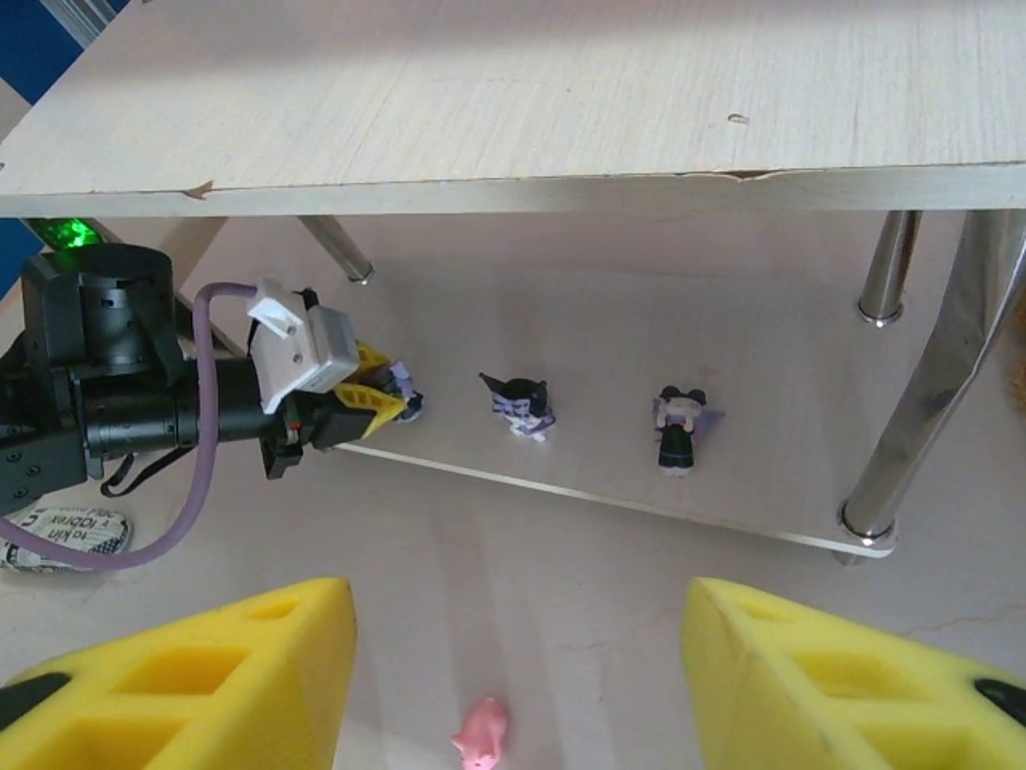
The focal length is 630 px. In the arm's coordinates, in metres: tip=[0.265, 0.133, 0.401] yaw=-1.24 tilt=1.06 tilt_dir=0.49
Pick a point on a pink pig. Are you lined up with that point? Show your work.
Pink pig: pixel (478, 738)
Going straight down, the gripper lands at: (683, 744)
Offset right in the image ≈ -0.134 m
Offset up in the image ≈ 0.004 m
Image right, in the arm's axes = (cos(yaw), sin(yaw)) = (cos(-1.24), sin(-1.24)) = (0.325, -0.946)
Image up, in the arm's axes = (-sin(yaw), cos(yaw)) = (0.946, 0.325)
Move = offset right × image right + offset up × image up = -0.134 × (0.325, -0.946) + 0.004 × (0.946, 0.325) = (-0.040, 0.128) m
Goal = tip + move = (0.265, 0.133) + (-0.040, 0.128) = (0.225, 0.261) m
Distance to move = √((-0.040)² + 0.128²) = 0.134 m
Lined up (within 0.02 m)? 0.134 ≥ 0.02, so no
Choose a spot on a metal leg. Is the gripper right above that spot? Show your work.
Metal leg: pixel (988, 273)
Going straight down, the gripper lands at: (683, 744)
Offset right in the image ≈ 0.128 m
Offset up in the image ≈ 0.114 m
Image right, in the arm's axes = (cos(yaw), sin(yaw)) = (cos(-1.24), sin(-1.24)) = (0.325, -0.946)
Image up, in the arm's axes = (-sin(yaw), cos(yaw)) = (0.946, 0.325)
Move = offset right × image right + offset up × image up = 0.128 × (0.325, -0.946) + 0.114 × (0.946, 0.325) = (0.149, -0.084) m
Goal = tip + move = (0.265, 0.133) + (0.149, -0.084) = (0.414, 0.049) m
Distance to move = √(0.149² + (-0.084)²) = 0.171 m
Lined up (within 0.02 m)? 0.171 ≥ 0.02, so no
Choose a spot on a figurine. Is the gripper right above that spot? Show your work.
Figurine: pixel (518, 400)
Going straight down, the gripper lands at: (683, 744)
Offset right in the image ≈ -0.078 m
Offset up in the image ≈ 0.209 m
Image right, in the arm's axes = (cos(yaw), sin(yaw)) = (cos(-1.24), sin(-1.24)) = (0.325, -0.946)
Image up, in the arm's axes = (-sin(yaw), cos(yaw)) = (0.946, 0.325)
Move = offset right × image right + offset up × image up = -0.078 × (0.325, -0.946) + 0.209 × (0.946, 0.325) = (0.172, 0.142) m
Goal = tip + move = (0.265, 0.133) + (0.172, 0.142) = (0.437, 0.275) m
Distance to move = √(0.172² + 0.142²) = 0.223 m
Lined up (within 0.02 m)? 0.223 ≥ 0.02, so no
